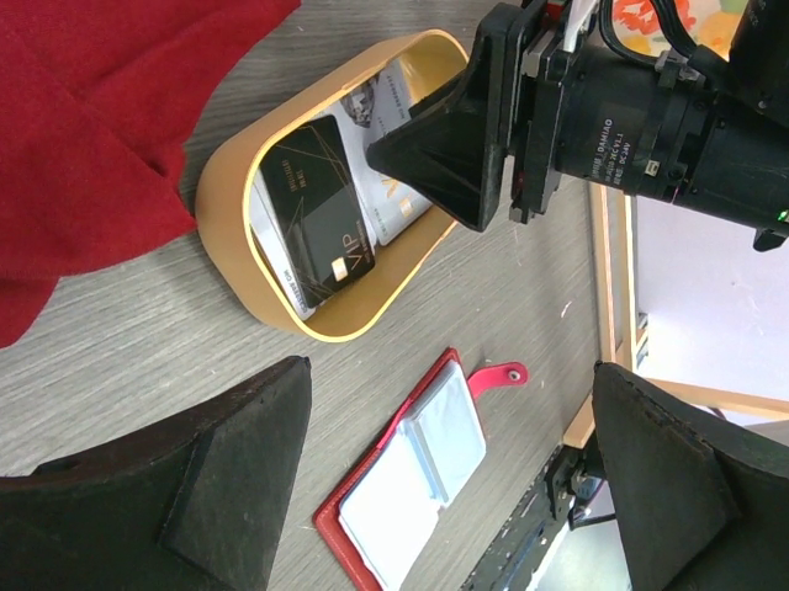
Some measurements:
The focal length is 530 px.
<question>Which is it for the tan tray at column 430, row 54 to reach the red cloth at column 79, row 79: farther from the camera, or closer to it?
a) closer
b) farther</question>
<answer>a) closer</answer>
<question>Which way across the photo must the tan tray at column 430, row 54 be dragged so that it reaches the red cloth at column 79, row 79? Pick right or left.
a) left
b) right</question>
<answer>a) left</answer>
